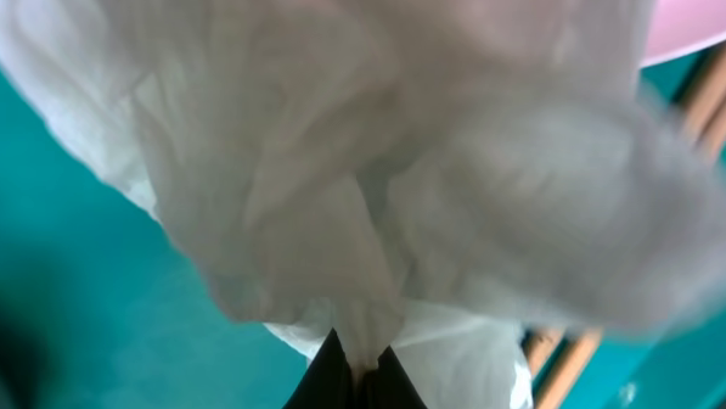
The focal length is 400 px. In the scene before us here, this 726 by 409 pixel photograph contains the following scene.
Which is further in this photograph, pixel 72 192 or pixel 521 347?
pixel 521 347

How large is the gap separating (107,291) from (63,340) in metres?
0.02

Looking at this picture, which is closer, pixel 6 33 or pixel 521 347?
pixel 6 33

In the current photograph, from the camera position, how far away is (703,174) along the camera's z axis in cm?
10.4

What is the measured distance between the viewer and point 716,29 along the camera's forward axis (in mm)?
90

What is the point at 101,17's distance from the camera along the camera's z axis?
0.276 ft

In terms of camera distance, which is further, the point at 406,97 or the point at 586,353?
the point at 586,353

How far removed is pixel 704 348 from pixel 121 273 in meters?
0.18

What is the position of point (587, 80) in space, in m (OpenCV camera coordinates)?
(0.053, -0.029, 0.093)

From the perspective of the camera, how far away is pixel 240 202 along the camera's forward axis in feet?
0.32

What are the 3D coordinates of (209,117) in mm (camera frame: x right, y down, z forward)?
(-36, -21, 93)

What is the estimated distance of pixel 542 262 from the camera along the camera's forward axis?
105 mm

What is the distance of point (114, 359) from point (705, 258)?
172mm

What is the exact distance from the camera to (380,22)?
0.289 feet

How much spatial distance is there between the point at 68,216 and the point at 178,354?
5.0 centimetres

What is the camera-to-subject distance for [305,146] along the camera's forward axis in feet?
0.32

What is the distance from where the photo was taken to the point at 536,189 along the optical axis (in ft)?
0.33

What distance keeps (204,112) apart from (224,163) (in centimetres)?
1.3

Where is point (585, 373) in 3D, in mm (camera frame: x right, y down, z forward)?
(74, 56, 131)

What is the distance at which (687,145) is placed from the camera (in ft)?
0.34
